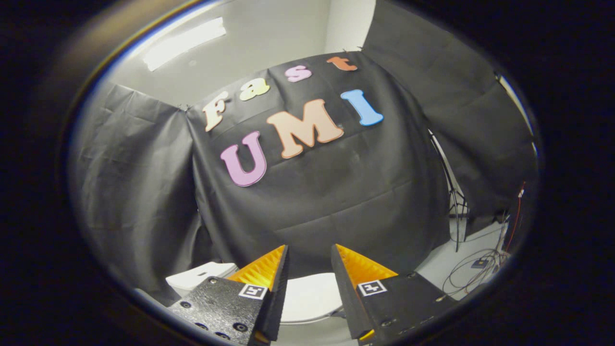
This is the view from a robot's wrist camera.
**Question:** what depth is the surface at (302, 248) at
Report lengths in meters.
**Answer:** 0.623 metres

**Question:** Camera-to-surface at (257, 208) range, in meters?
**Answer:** 0.688 metres

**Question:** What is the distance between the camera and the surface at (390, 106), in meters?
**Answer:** 0.674 metres

